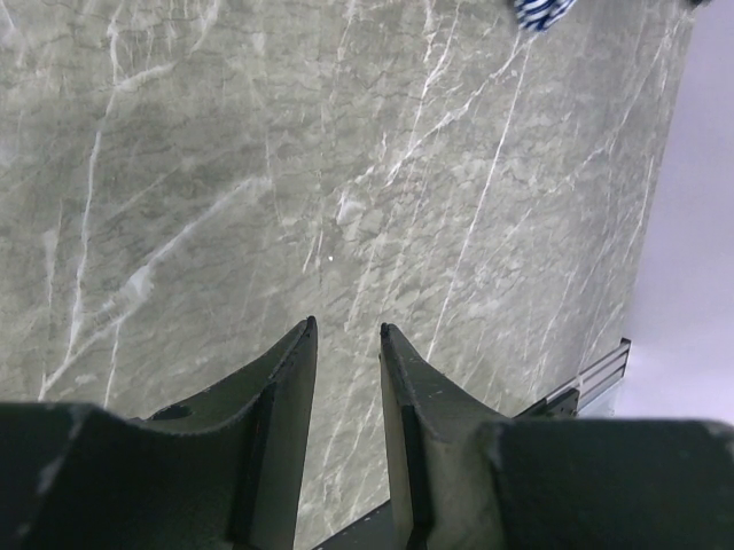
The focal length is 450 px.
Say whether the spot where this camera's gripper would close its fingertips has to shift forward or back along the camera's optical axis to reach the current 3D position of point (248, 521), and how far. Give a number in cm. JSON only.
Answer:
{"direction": "back", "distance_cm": 7.9}

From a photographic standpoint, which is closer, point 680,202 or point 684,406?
point 680,202

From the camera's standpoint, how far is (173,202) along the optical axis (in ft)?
0.761

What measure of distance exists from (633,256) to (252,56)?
648 mm

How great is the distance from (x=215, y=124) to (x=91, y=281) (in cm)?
10.1

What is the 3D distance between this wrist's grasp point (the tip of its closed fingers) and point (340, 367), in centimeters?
19.9

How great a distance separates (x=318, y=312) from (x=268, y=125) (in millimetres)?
127

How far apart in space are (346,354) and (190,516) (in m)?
0.290

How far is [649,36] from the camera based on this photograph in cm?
52.0

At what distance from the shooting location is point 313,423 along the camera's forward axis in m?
0.340

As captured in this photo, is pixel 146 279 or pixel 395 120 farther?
pixel 395 120

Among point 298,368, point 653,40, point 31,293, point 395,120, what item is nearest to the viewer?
point 298,368

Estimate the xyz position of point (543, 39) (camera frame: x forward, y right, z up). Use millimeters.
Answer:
(391, 156, 210)

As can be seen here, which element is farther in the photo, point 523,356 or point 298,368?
point 523,356

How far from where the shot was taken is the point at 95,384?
0.759ft

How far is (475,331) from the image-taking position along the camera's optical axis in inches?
17.65

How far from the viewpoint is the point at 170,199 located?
9.08 inches

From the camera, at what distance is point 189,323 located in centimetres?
25.5

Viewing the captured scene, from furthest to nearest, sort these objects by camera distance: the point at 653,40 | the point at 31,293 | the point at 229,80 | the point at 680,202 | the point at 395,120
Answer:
the point at 680,202, the point at 653,40, the point at 395,120, the point at 229,80, the point at 31,293

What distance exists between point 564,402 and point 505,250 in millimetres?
318

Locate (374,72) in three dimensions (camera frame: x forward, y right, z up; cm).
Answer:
(28.9, 0.6, 13.3)

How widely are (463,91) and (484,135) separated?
46 millimetres

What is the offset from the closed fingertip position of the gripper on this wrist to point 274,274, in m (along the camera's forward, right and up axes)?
(0.133, -0.051, 0.020)

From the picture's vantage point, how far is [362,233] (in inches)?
12.60

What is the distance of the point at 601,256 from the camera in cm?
59.8

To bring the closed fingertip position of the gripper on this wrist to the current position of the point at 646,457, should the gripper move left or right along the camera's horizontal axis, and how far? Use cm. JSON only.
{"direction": "right", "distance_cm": 2.6}

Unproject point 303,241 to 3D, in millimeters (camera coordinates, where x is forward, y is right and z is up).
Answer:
(290, -40, 24)
